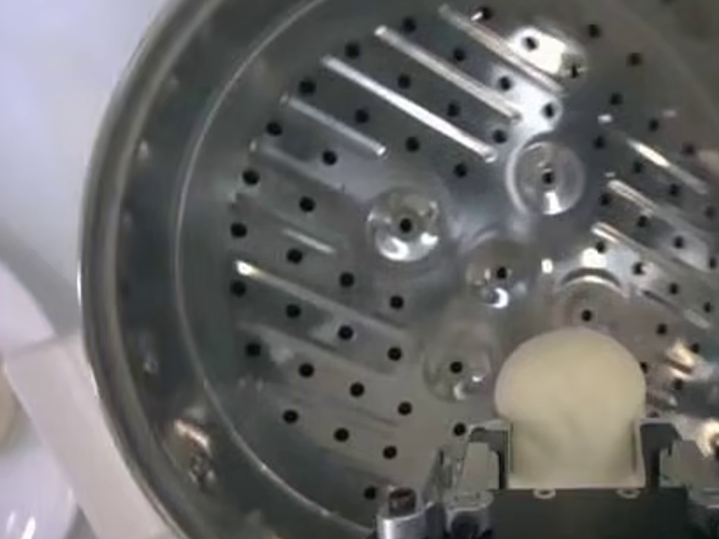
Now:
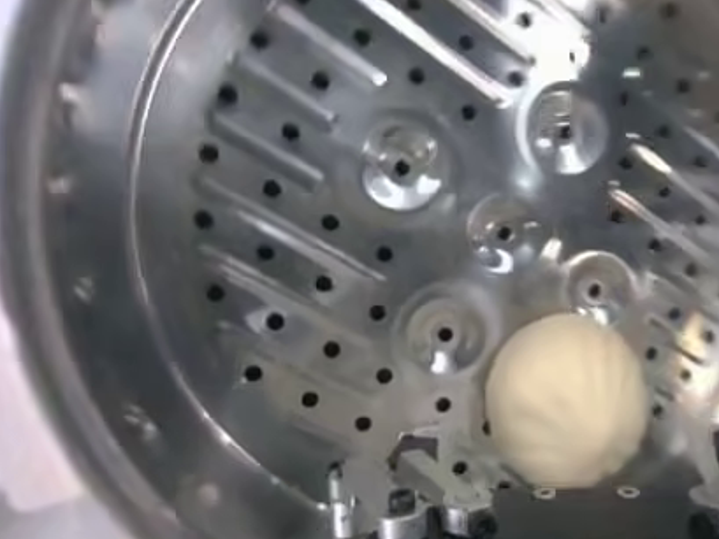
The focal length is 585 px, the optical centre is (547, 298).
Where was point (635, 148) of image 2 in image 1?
[613, 185]
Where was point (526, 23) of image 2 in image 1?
[506, 86]
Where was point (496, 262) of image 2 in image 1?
[495, 299]
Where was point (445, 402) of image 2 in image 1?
[461, 427]
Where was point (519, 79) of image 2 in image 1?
[503, 136]
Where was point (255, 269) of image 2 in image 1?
[285, 326]
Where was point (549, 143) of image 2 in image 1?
[535, 189]
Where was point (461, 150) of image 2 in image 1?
[457, 204]
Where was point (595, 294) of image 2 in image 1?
[587, 318]
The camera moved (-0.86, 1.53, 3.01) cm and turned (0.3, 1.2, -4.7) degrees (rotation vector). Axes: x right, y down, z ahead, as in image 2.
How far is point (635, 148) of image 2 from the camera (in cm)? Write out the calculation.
Same point in image 1: (613, 185)
Lens distortion: small
With the camera's turn undone = (613, 185) rotated by (-0.3, -1.2, 4.7) degrees = (609, 194)
Shift in y = 194 - 148 = 46 px
Pixels from centre = 194 - 298 = -104 px
Depth = (focal length * move down - pixels from centre * move ahead) / shift = (585 * 1.53 - (-104) * 3.01) / 46 = (895.05 - (-313.04)) / 46 = 1208.09 / 46 = 26.3 cm
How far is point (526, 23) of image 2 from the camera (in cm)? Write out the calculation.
Same point in image 1: (506, 86)
Lens distortion: small
With the camera's turn undone = (506, 86) rotated by (-0.3, -1.2, 4.7) degrees = (511, 86)
Shift in y = 86 - 23 = 63 px
Pixels from centre = 86 - 298 = -212 px
Depth = (focal length * move down - pixels from centre * move ahead) / shift = (585 * 1.53 - (-212) * 3.01) / 63 = (895.05 - (-638.12)) / 63 = 1533.17 / 63 = 24.3 cm
